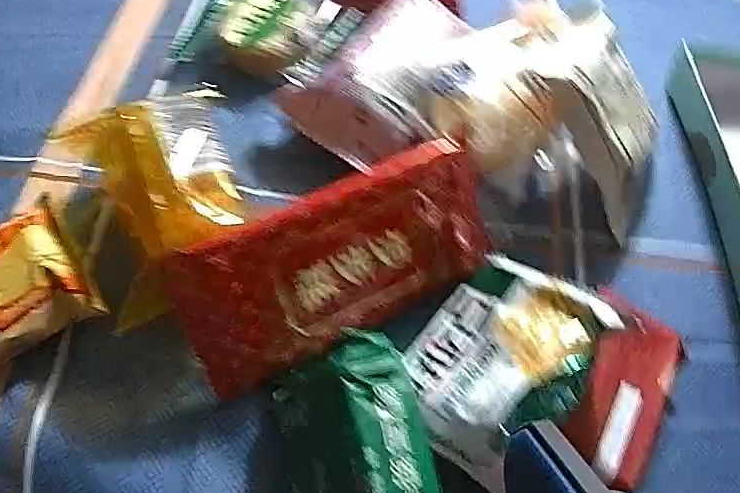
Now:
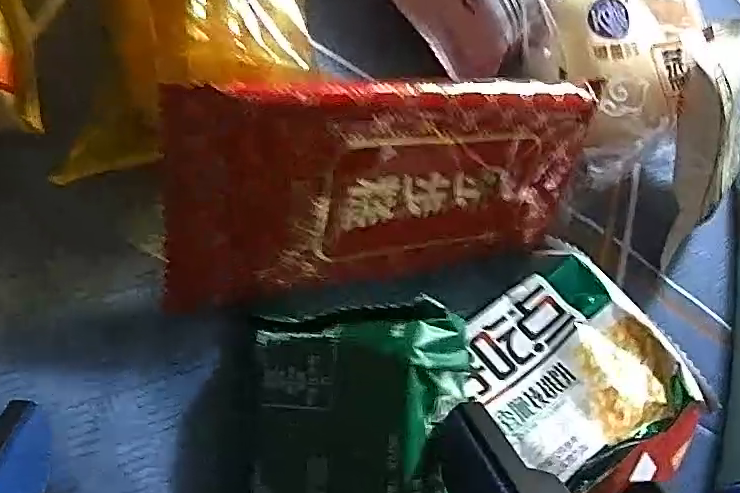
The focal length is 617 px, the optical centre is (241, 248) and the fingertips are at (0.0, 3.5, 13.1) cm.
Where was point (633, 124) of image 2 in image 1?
[509, 147]
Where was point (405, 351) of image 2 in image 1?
[338, 369]
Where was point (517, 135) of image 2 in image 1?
[401, 198]
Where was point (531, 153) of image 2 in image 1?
[421, 205]
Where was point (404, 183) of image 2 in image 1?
[331, 262]
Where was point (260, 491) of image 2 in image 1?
out of view
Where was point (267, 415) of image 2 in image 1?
[287, 443]
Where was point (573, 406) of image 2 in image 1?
[499, 364]
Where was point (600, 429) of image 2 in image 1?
[522, 372]
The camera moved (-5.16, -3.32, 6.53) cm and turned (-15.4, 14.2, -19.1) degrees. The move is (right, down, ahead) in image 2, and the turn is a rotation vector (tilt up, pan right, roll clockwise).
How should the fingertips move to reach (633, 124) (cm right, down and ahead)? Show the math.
In image 1: (509, 147)
Lens distortion: too large to triangulate
Depth ≈ 15.2 cm
Right of the camera ≈ 11.5 cm
Down from the camera ≈ -3.7 cm
Offset = (right, down, depth) − fingertips = (11.5, -3.7, 15.2) − (0.0, 3.5, 13.1) = (11.5, -7.2, 2.1) cm
Between the fingers? no
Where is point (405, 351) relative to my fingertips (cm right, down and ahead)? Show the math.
In image 1: (338, 369)
Lens distortion: small
With the camera's turn undone = (338, 369) rotated by (15.4, -14.2, 19.1) degrees = (169, 203)
Shift in x = 169 − 405 = -236 px
Pixels from centre = 169 − 241 = -72 px
Depth = (focal length × move right − pixels from centre × move ahead) ÷ shift = (617 × (-5.16) − (-72) × 6.53) ÷ (-236) = (-3183.72 − (-470.16)) ÷ (-236) = -2713.56 ÷ (-236) = 11.5 cm
Right of the camera ≈ 3.2 cm
Down from the camera ≈ 2.0 cm
Offset = (right, down, depth) − fingertips = (3.2, 2.0, 11.5) − (0.0, 3.5, 13.1) = (3.2, -1.5, -1.6) cm
Between the fingers? no
